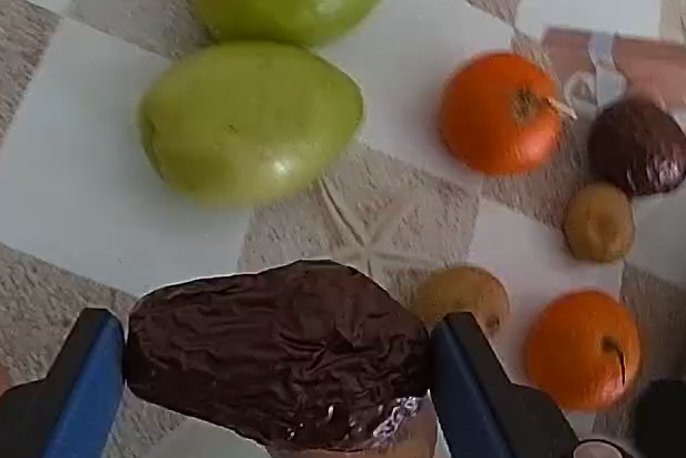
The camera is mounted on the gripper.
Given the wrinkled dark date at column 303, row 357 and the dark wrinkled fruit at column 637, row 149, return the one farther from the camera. The dark wrinkled fruit is more distant.
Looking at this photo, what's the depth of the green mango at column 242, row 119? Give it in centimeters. Somewhere near 14 centimeters.
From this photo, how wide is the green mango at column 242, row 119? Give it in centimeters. Best guess: 4 centimeters.
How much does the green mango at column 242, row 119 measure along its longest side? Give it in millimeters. About 50 millimeters, I think.
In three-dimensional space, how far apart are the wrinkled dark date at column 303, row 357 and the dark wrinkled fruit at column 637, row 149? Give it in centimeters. Best guess: 14 centimeters.
